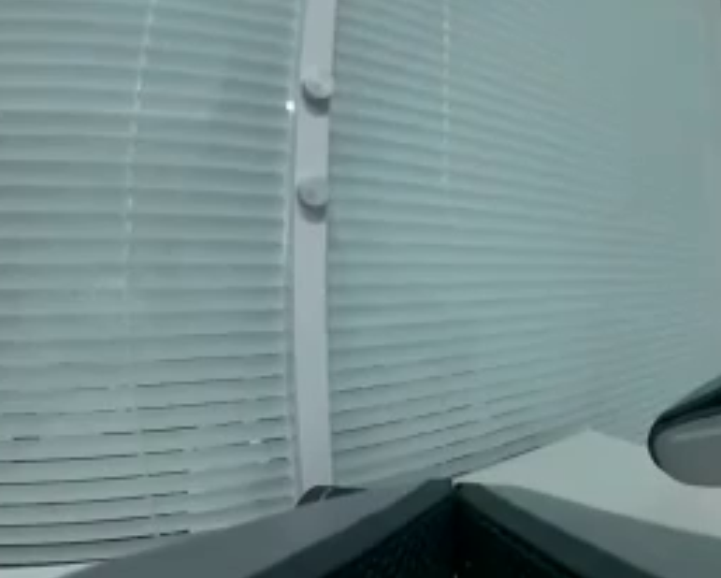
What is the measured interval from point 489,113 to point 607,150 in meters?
0.243

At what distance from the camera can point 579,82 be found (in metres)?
0.560

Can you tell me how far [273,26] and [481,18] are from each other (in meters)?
0.281

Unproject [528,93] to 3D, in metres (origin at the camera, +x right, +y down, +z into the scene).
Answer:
(0.226, -0.277, 0.527)

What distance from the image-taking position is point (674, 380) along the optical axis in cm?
68.1

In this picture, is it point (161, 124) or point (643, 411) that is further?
point (643, 411)

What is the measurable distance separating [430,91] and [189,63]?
0.876 ft

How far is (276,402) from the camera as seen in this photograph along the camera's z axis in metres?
0.424

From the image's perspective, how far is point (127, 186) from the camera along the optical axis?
1.212ft

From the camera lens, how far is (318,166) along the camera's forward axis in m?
0.428

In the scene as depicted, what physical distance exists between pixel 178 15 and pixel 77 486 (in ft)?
1.480

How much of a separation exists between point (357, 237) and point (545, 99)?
354 millimetres

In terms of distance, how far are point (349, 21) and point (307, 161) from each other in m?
0.176

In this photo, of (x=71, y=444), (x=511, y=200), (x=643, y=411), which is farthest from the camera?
(x=643, y=411)

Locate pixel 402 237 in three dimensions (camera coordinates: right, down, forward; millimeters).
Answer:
(46, -58, 470)

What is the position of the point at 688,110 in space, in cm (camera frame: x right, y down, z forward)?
(67.1, -38.6, 67.8)

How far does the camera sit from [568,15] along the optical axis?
0.549m

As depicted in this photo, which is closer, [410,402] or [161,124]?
[161,124]

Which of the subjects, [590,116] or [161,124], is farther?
[590,116]

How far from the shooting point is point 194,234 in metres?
0.393

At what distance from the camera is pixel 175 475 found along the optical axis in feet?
1.273

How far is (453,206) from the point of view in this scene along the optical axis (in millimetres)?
491

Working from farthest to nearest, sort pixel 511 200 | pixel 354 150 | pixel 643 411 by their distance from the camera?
pixel 643 411 → pixel 511 200 → pixel 354 150
